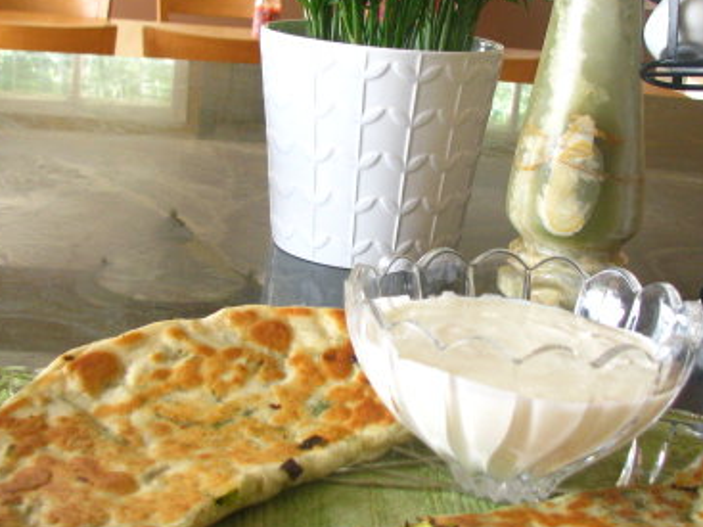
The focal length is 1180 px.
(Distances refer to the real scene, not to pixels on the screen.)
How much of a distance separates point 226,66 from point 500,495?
5.69 feet

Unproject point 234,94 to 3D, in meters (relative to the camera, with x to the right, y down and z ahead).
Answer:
(-0.19, -0.27, 1.91)

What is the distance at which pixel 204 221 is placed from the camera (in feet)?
3.80

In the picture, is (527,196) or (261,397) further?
(527,196)

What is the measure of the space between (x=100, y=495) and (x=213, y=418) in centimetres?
10

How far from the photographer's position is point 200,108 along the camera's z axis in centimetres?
177

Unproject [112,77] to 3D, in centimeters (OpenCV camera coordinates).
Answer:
(-39, -30, 193)

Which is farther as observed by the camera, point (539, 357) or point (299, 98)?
point (299, 98)

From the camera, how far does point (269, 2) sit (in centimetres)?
370

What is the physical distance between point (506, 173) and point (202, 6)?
2930mm

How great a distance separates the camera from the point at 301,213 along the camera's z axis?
38.7 inches

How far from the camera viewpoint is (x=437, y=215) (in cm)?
97

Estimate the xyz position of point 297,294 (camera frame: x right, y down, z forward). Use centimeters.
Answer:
(-4, 2, 94)

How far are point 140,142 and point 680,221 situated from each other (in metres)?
0.67

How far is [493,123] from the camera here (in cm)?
180

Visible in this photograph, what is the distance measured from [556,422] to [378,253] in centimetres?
46

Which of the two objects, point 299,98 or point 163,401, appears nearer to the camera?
point 163,401

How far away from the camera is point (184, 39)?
3051 millimetres

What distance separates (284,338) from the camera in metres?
0.66

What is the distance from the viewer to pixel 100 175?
51.3 inches

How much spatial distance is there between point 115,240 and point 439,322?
1.73 ft
